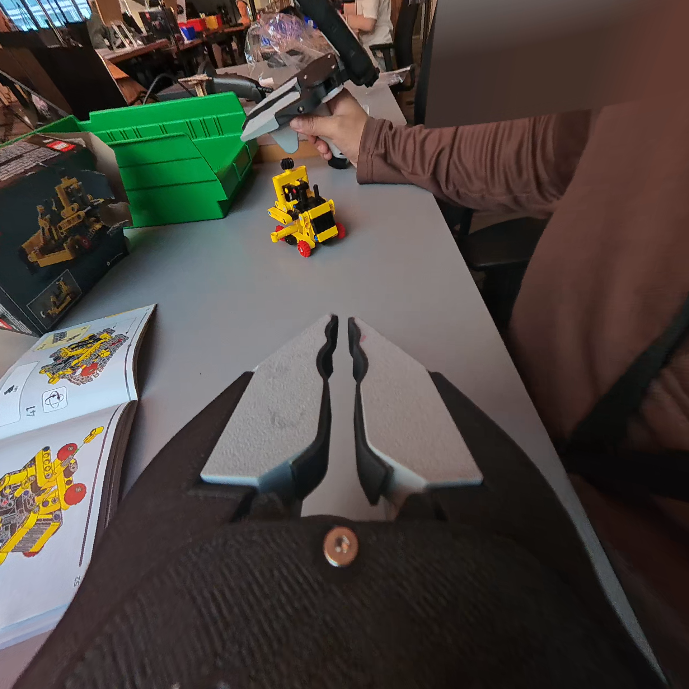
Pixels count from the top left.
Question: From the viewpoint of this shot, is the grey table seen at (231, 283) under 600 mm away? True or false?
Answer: True.

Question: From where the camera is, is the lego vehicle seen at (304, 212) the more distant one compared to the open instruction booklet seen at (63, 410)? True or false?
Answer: True.

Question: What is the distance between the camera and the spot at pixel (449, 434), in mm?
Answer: Around 74 mm.

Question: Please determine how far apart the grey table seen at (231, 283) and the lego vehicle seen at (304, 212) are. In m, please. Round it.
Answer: Around 0.10 m.

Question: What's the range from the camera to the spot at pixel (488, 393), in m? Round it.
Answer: Around 0.19 m.

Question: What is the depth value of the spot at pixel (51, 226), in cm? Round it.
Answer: Around 26 cm.

